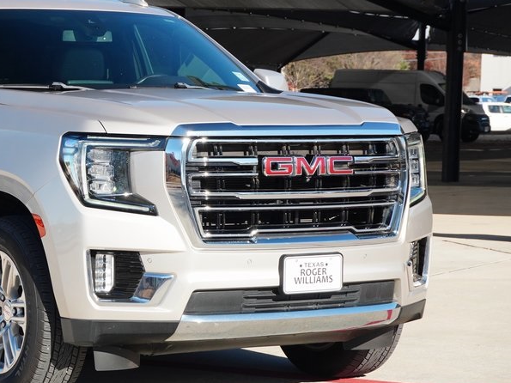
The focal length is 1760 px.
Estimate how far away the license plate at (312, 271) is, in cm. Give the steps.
Edge pixels: (281, 275), (342, 272)
Real size ≈ 26.0 cm
Apparent size = sqrt((342 - 281)^2 + (275 - 272)^2) = 61 px
Depth = focal length * real size / apparent size = 1760 * 26.0 / 61 = 750.2 cm
